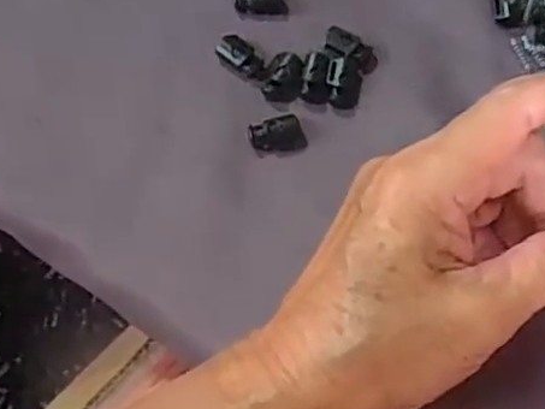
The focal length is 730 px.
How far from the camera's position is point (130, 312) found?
0.289 metres

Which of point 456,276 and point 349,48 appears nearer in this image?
point 456,276

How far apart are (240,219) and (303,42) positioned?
8.1cm

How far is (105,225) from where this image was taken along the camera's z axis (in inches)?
11.66

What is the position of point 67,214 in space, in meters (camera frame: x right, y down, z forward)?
(-0.083, 0.004, 0.299)

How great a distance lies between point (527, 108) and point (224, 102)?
0.425 ft

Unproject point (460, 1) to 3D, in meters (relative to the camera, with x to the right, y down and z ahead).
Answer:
(0.083, -0.089, 0.316)

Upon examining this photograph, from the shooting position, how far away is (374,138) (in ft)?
0.981

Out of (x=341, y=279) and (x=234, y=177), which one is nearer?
(x=341, y=279)

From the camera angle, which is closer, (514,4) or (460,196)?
(460,196)

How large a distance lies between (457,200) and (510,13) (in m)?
0.138

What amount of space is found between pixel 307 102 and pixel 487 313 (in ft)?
0.412

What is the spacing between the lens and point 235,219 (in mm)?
291

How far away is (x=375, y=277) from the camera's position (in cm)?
21.4

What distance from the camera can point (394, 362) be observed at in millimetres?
211

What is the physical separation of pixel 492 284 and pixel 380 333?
0.127ft

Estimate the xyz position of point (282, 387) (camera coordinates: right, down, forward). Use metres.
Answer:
(0.003, 0.054, 0.216)

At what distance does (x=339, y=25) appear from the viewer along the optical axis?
12.35 inches

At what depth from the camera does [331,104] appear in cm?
30.0

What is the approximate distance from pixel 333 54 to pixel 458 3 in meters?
0.063

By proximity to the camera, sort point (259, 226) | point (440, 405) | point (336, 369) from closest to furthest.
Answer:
1. point (336, 369)
2. point (440, 405)
3. point (259, 226)

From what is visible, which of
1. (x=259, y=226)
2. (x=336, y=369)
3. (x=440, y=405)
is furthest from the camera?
(x=259, y=226)

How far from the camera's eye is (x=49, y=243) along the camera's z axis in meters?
0.299
